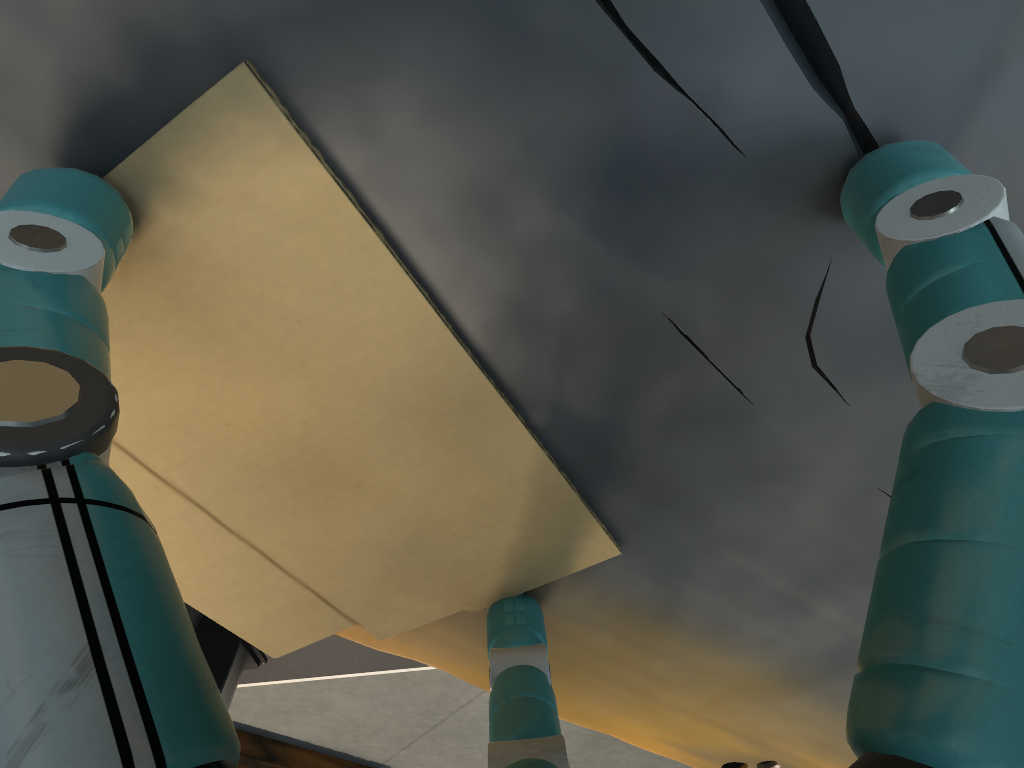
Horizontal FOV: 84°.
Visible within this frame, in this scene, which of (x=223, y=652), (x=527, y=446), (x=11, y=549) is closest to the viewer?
(x=11, y=549)

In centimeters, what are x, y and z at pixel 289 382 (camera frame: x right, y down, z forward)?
(-5.2, 0.0, 13.2)

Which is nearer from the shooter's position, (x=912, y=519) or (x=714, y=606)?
(x=912, y=519)

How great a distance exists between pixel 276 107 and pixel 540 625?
0.150 metres

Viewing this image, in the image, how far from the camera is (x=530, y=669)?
0.498 ft

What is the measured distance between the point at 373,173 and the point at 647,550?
131mm

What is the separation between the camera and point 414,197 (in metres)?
0.112

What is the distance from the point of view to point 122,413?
0.444 ft

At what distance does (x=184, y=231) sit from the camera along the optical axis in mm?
111

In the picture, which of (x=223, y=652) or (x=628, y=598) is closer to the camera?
(x=628, y=598)

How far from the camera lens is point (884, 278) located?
12.4 cm

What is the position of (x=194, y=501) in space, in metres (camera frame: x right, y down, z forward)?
(-0.085, 0.032, 0.152)

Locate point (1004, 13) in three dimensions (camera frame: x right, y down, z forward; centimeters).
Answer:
(8.4, -6.3, 9.7)

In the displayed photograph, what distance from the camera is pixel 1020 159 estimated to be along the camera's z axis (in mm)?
110

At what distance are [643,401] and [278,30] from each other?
0.107 m

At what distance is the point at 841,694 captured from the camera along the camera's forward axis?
0.226 metres

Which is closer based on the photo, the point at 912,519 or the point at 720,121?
the point at 912,519

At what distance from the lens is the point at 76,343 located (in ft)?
0.243

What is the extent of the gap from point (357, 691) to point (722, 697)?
1.691m

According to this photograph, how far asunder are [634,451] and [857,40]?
97mm

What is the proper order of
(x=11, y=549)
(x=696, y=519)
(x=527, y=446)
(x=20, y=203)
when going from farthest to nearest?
(x=696, y=519)
(x=527, y=446)
(x=20, y=203)
(x=11, y=549)

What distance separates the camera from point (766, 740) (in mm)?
247

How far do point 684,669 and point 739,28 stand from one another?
0.205 metres
